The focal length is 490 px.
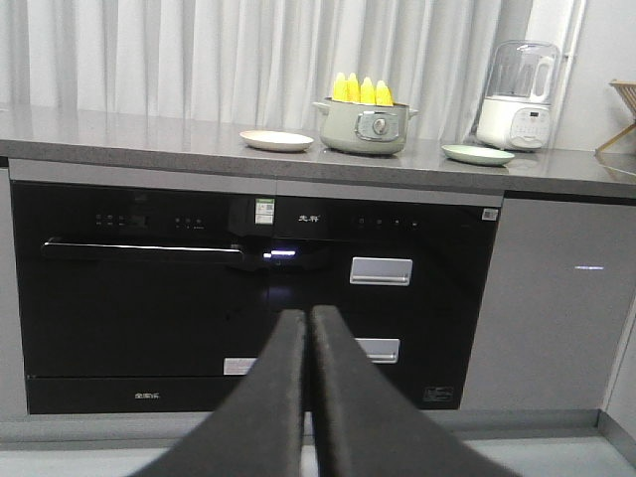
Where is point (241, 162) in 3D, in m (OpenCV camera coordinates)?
(-0.150, -0.130, 1.144)

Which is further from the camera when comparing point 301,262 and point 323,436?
point 301,262

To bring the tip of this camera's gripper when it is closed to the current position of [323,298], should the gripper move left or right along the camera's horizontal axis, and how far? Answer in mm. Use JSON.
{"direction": "right", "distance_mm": 44}

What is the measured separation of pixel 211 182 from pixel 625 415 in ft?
4.487

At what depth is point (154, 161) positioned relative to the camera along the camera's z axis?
111.9 cm

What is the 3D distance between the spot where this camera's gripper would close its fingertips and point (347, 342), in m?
0.025

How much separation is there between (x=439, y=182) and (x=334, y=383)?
3.899 feet

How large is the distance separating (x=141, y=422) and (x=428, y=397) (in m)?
0.805

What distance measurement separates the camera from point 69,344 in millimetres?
1218

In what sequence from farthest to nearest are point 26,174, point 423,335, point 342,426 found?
1. point 423,335
2. point 26,174
3. point 342,426

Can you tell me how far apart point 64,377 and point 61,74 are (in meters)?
0.967

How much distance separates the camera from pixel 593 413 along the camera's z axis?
1.552 metres

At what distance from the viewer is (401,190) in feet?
4.029

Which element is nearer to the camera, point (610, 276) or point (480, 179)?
point (480, 179)

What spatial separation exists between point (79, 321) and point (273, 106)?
93.5 centimetres

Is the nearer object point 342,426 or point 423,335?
point 342,426

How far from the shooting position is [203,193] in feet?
3.808

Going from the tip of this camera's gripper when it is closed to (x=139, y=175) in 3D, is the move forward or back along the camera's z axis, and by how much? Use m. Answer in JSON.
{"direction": "forward", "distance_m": 1.006}

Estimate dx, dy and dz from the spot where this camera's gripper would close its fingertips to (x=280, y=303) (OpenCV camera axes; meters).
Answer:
(-0.067, 0.192, 1.157)

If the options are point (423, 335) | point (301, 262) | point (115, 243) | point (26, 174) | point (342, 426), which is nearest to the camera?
point (342, 426)

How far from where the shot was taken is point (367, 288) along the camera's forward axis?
4.271ft

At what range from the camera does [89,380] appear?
49.61 inches

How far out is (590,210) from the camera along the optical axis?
130.8 centimetres

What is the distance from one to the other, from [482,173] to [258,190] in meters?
0.557

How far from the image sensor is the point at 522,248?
1321 millimetres

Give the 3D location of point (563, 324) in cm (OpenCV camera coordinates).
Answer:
(73.4, 30.3, 141.6)

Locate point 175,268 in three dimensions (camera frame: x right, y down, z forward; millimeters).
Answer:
(-320, 123, 1202)
